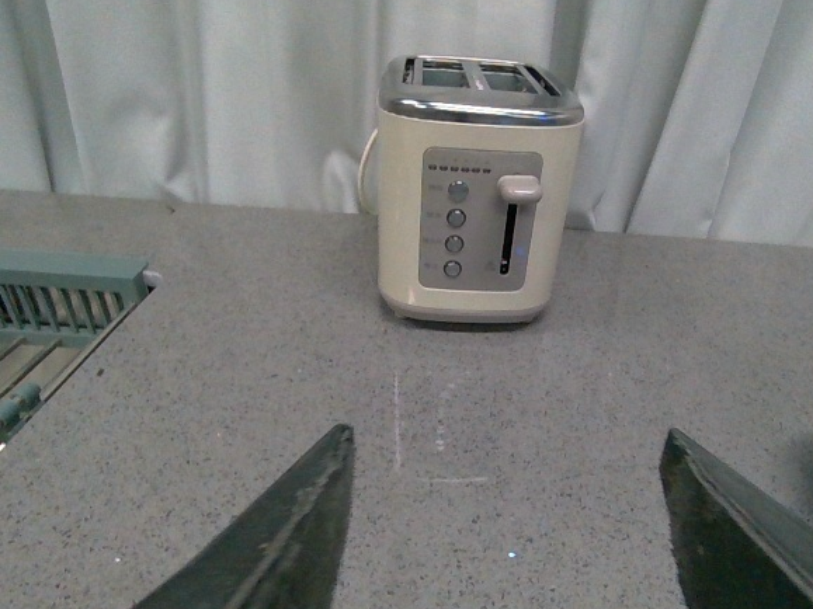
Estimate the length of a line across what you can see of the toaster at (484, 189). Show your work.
Physical span ≈ 14.2 cm
Edges: (379, 186), (567, 193)
Apparent span = sqrt((567 - 379)^2 + (193 - 186)^2) = 188 px
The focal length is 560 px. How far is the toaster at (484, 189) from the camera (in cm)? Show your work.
Depth = focal length * physical span / apparent span = 560 * 14.2 / 188 = 42.3 cm
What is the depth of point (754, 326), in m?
0.532
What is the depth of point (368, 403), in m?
0.401
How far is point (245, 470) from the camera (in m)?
0.340
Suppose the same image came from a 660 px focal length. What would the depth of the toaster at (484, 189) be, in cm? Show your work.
Depth = focal length * physical span / apparent span = 660 * 14.2 / 188 = 49.9 cm
